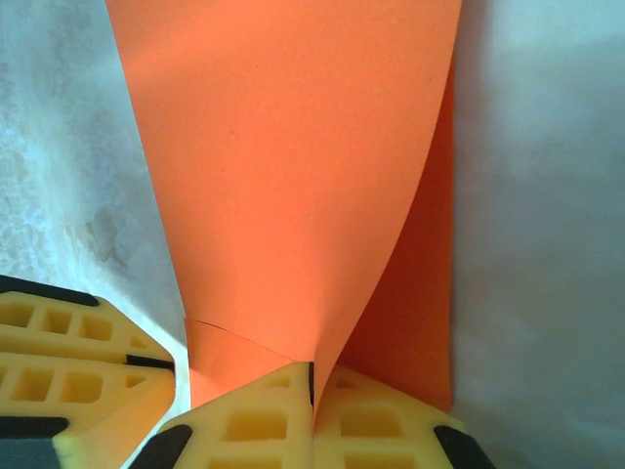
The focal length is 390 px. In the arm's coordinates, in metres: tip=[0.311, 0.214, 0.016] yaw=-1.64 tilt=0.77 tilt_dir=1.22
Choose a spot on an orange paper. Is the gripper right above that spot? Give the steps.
Orange paper: at (293, 176)
Where the gripper would land: (331, 373)
Offset right in the image ≈ -0.011 m
Offset up in the image ≈ 0.049 m
Image right, in the arm's axes = (cos(yaw), sin(yaw)) = (cos(-1.64), sin(-1.64)) = (-0.069, -0.998)
Image up, in the arm's axes = (-sin(yaw), cos(yaw)) = (0.998, -0.069)
Move = offset right · image right + offset up · image up = -0.011 · (-0.069, -0.998) + 0.049 · (0.998, -0.069) = (0.050, 0.008) m
New position = tip + move = (0.311, 0.214) + (0.050, 0.008) = (0.361, 0.222) m
Length of the move = √(0.050² + 0.008²) = 0.051 m
Lined up (within 0.02 m)? 0.051 ≥ 0.02, so no
